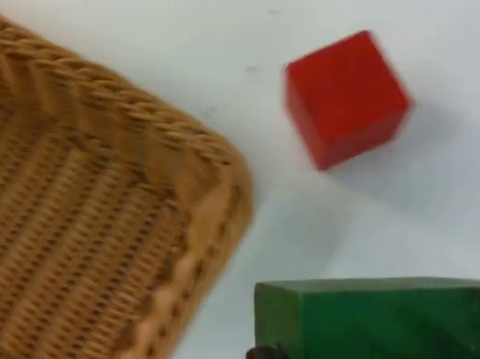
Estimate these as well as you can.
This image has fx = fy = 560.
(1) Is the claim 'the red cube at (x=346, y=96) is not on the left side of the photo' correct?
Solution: Yes
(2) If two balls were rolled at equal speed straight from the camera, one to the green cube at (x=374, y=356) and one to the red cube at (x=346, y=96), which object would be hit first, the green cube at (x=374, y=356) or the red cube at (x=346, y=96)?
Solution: The green cube
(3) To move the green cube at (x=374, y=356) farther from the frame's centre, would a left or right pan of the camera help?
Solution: Left
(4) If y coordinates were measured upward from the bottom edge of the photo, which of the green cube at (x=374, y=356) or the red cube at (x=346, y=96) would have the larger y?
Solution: The red cube
